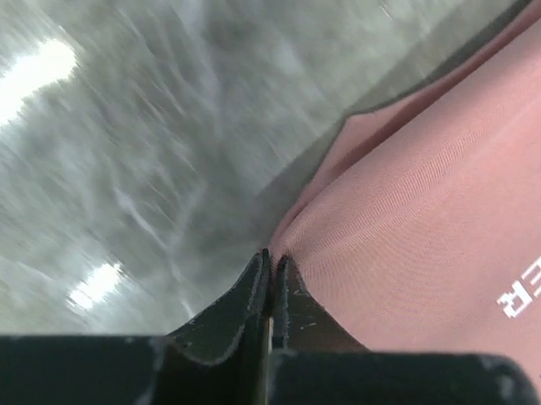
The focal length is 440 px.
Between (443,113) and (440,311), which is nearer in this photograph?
(443,113)

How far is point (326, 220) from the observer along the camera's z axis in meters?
0.153

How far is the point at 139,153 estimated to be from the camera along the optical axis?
0.141 metres

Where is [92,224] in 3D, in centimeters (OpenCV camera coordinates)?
(-5.8, 0.7, 14.4)

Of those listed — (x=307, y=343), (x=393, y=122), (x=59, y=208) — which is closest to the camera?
(x=307, y=343)

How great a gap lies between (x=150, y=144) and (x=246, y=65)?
0.040 m

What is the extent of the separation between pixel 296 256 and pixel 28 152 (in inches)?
3.55

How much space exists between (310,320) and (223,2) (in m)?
0.098

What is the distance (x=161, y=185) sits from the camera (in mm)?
146

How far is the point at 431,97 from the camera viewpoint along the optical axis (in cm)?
16.1

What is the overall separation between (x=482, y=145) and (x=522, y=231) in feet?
0.147

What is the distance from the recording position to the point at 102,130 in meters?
0.135

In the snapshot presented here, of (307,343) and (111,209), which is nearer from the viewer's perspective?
(307,343)

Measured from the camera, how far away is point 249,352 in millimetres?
71

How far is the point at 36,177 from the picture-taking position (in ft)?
0.441

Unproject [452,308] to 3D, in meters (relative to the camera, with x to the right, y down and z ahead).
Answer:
(0.075, 0.043, 0.173)

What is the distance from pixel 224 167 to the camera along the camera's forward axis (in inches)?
5.91

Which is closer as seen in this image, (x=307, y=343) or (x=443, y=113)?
(x=307, y=343)

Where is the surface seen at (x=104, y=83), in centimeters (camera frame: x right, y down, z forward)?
(-4.9, -3.5, 13.1)

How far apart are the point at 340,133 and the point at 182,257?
73mm

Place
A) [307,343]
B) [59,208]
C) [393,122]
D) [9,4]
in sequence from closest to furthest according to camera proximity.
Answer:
[307,343], [9,4], [59,208], [393,122]

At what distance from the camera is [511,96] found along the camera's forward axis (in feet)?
0.496

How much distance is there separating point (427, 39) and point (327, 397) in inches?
6.08
